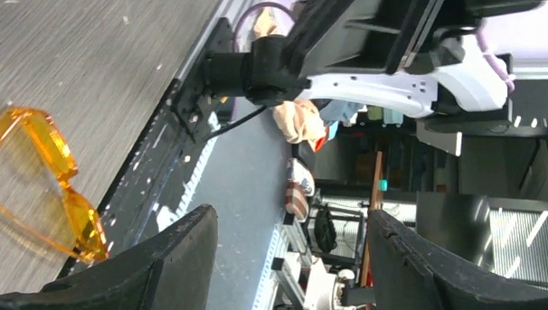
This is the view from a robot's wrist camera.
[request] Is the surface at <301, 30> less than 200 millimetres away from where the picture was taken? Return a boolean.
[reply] True
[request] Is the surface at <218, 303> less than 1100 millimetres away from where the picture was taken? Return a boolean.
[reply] True
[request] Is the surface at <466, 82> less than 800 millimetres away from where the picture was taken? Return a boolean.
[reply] True
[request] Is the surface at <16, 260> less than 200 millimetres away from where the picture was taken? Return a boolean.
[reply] False
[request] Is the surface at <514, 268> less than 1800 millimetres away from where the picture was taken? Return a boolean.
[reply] False
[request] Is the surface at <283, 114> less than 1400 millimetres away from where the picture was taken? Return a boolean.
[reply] True
